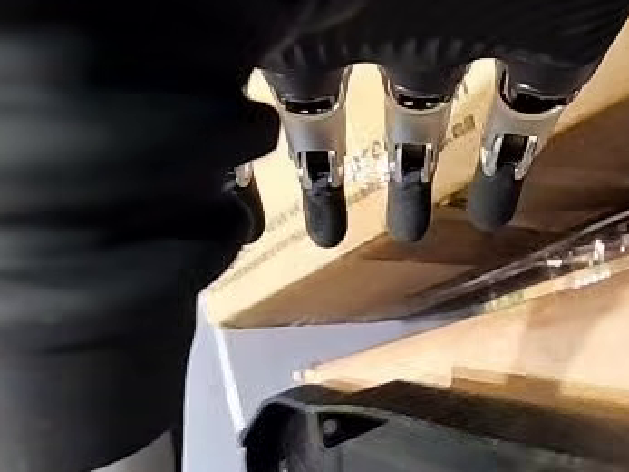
- farther from camera: the spot at pixel (299, 19) or the spot at pixel (397, 177)?
[A] the spot at pixel (397, 177)
[B] the spot at pixel (299, 19)
- [A]
- Of the spot at pixel (524, 39) and the spot at pixel (495, 133), which has the smaller depth?
[A] the spot at pixel (524, 39)
[B] the spot at pixel (495, 133)
- [A]
- what's the real distance the spot at pixel (397, 177) to the spot at pixel (524, 39)
[A] 0.04 metres
[B] 0.13 metres
[C] 0.07 metres
- [C]
- Camera distance of the spot at pixel (628, 293)?
[A] 0.25 metres
[B] 0.16 metres
[C] 0.39 metres
- [B]
- Estimate the distance from the camera to the spot at pixel (548, 15).
[A] 0.17 metres
[B] 0.08 metres
- [B]
- depth from camera for the spot at pixel (348, 17)
[A] 0.01 metres
[B] 0.04 metres
[C] 0.08 metres
[D] 0.02 metres
- [C]
